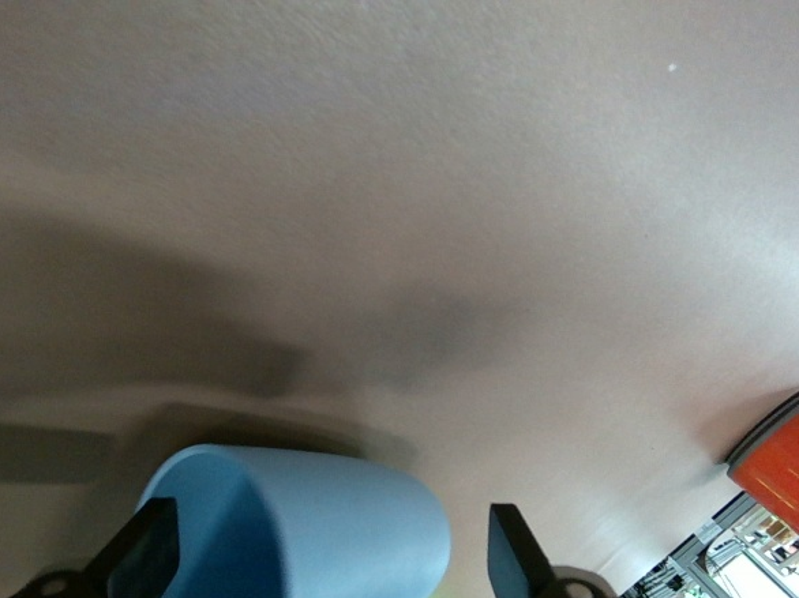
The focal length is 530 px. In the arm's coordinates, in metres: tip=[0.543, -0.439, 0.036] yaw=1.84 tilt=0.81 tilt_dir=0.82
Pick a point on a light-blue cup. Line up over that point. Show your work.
Light-blue cup: pixel (312, 552)
Spot straight below the gripper: (333, 532)
Gap right in the picture: about -0.010 m
Gap up in the picture: about 0.018 m, ignoring height (the point only appears below the landing spot because of the viewpoint)
Picture right, in the arm's axes = (cos(yaw), sin(yaw)) = (cos(1.84), sin(1.84)) = (-0.266, 0.964)
Picture up, in the arm's axes = (-sin(yaw), cos(yaw)) = (-0.964, -0.266)
Move = gap right * picture right + gap up * picture up = -0.010 * (-0.266, 0.964) + 0.018 * (-0.964, -0.266) = (-0.015, -0.014) m
New position = tip + move = (0.543, -0.439) + (-0.015, -0.014) = (0.528, -0.453) m
Distance to move = sqrt((-0.015)^2 + (-0.014)^2) = 0.021 m
Lined up to begin with (within 0.02 m)? 0.021 >= 0.02, so no
